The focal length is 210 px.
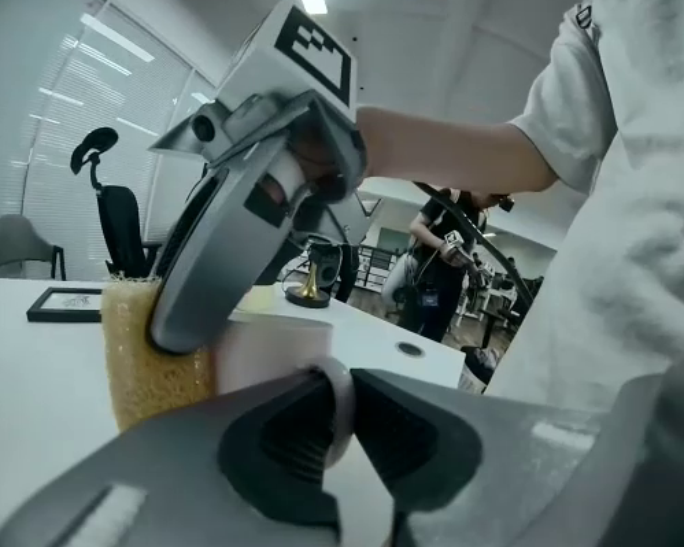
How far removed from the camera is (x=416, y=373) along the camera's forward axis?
1.069 feet

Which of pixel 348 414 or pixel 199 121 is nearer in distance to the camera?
pixel 348 414

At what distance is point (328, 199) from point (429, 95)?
3.811m

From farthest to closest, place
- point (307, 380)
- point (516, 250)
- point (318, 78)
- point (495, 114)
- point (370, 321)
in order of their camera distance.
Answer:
point (516, 250)
point (495, 114)
point (370, 321)
point (318, 78)
point (307, 380)

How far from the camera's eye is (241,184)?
0.090m

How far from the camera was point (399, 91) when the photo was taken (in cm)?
251.2

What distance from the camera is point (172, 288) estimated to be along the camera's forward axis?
0.079 meters

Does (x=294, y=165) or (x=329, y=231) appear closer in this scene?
(x=294, y=165)

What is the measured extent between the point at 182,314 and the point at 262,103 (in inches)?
4.97

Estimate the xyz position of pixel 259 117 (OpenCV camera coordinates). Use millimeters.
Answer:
(-50, -95, 102)

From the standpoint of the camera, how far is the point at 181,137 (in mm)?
240

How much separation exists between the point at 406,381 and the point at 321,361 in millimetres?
37

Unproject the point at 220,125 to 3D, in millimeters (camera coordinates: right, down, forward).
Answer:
(-83, -100, 109)

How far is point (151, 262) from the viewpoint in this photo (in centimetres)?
99.7

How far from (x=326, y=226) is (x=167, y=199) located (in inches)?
92.27

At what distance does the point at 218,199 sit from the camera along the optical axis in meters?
0.093

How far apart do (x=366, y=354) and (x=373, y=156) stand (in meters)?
0.318

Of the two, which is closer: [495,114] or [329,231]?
[329,231]

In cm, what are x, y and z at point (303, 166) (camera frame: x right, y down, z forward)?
(-2.3, -6.4, 11.4)

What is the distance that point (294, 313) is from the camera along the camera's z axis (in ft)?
1.571

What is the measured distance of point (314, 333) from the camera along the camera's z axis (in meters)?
0.095

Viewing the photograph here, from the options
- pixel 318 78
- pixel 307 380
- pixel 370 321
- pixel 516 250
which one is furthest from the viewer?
pixel 516 250

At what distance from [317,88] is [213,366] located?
161mm
